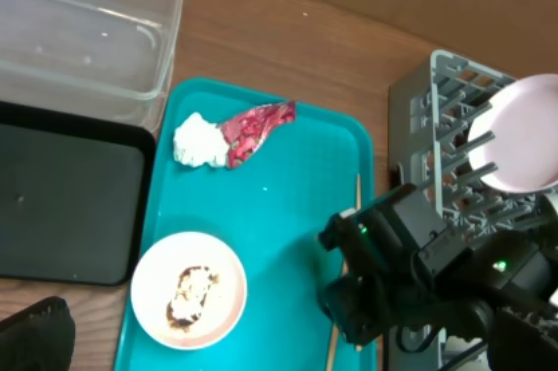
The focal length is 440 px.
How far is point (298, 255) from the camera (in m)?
0.56
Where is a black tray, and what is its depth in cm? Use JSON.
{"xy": [0, 185], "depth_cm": 46.8}
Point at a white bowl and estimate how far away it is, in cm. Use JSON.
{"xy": [191, 248], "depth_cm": 48.8}
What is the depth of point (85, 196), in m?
0.49
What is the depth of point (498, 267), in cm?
31.2
